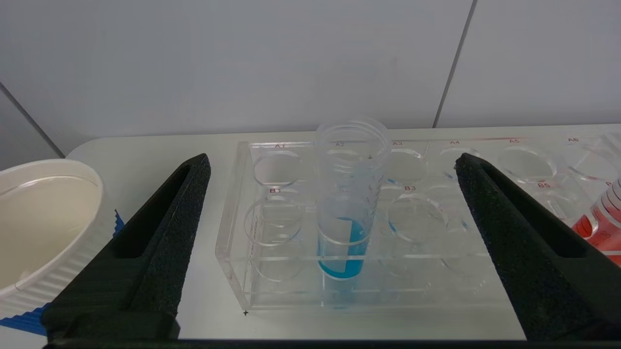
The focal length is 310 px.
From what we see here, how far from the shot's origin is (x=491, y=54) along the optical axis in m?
0.28

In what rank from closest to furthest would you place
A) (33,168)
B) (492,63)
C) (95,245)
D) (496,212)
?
(496,212) < (95,245) < (33,168) < (492,63)

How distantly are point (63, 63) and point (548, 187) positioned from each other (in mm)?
442

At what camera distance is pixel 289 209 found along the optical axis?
0.24 m

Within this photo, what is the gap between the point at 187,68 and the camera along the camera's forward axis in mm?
280

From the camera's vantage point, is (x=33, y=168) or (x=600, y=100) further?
(x=600, y=100)

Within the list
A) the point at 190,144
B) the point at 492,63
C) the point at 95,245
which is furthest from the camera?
the point at 190,144

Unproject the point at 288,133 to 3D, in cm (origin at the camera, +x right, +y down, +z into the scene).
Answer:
(-2.0, -4.2, 33.4)

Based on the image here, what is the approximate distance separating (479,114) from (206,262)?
0.30m

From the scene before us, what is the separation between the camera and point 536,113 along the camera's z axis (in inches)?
12.99

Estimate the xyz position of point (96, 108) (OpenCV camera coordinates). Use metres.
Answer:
(-0.209, -0.063, 0.307)

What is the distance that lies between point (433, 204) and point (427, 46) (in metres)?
0.14

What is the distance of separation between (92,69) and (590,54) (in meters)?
0.45

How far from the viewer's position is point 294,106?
314mm

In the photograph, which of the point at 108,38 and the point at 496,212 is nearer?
the point at 496,212

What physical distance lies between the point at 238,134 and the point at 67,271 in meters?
0.22

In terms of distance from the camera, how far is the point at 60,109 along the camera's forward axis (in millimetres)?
307

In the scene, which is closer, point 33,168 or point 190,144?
point 33,168

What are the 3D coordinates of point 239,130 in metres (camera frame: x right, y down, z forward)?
(-0.073, -0.045, 0.337)

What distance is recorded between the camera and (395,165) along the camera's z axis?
281mm

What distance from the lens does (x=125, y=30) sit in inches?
9.91

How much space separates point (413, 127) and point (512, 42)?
4.45 inches

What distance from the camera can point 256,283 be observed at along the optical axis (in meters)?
0.22
